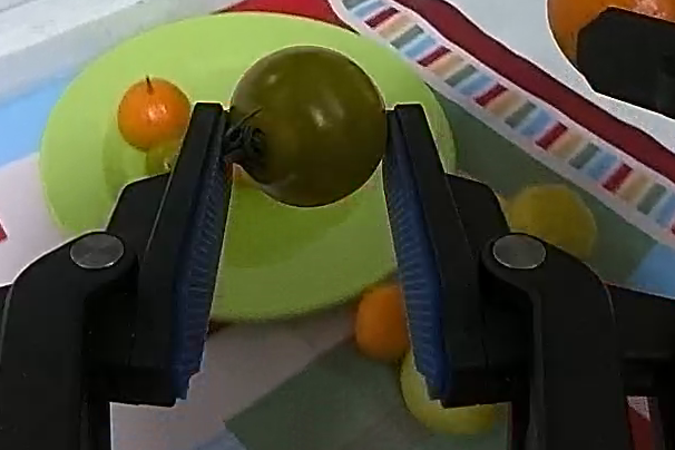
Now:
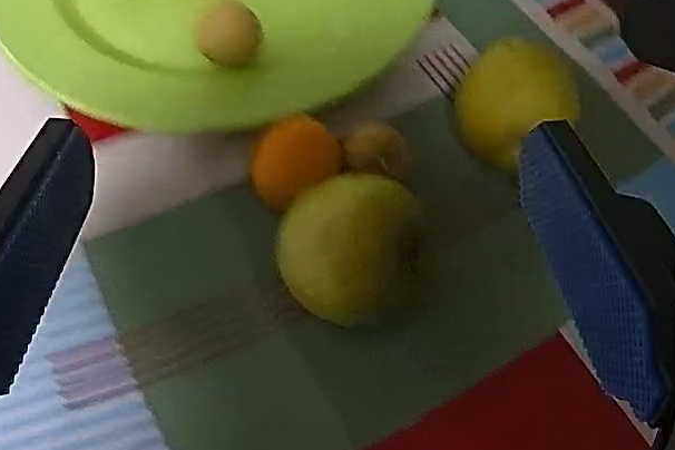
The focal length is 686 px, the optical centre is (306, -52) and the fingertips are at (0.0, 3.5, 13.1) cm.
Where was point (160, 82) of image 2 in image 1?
[243, 272]
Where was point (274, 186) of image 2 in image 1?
[381, 339]
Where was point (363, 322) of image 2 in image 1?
[489, 427]
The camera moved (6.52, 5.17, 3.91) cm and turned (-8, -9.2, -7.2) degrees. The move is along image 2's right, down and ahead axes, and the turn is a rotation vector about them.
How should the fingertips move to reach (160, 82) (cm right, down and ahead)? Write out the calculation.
In image 1: (243, 272)
Lens distortion: large, but it has little effect on this depth
Without the rotation = (243, 272) rotated by (8, 9.2, 7.2) degrees = (322, 157)
Parallax in x = 322 - 160 = 162 px
Pixels from centre = 322 - 306 = 16 px
Depth = (focal length * move right - pixels from centre * move ahead) / parallax = (686 * 6.52 - 16 * 3.91) / 162 = (4472.72 - 62.56) / 162 = 4410.16 / 162 = 27.2 cm
Right of the camera ≈ -5.9 cm
Down from the camera ≈ 5.5 cm
Offset = (right, down, depth) - fingertips = (-5.9, 5.5, 27.2) - (0.0, 3.5, 13.1) = (-5.9, 2.0, 14.1) cm
Would the fingertips close on that exact spot? no
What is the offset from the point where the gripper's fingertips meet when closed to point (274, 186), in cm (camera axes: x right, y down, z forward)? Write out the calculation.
In image 1: (381, 339)
Lens distortion: large, but it has little effect on this depth
Without the rotation = (381, 339) rotated by (8, 9.2, 7.2) degrees = (444, 241)
Parallax in x = 444 - 274 = 170 px
Pixels from centre = 444 - 306 = 138 px
Depth = (focal length * move right - pixels from centre * move ahead) / parallax = (686 * 6.52 - 138 * 3.91) / 170 = (4472.72 - 539.58) / 170 = 3933.14 / 170 = 23.1 cm
Right of the camera ≈ -1.1 cm
Down from the camera ≈ 8.4 cm
Offset = (right, down, depth) - fingertips = (-1.1, 8.4, 23.1) - (0.0, 3.5, 13.1) = (-1.1, 4.9, 10.0) cm
Would the fingertips close on that exact spot? no
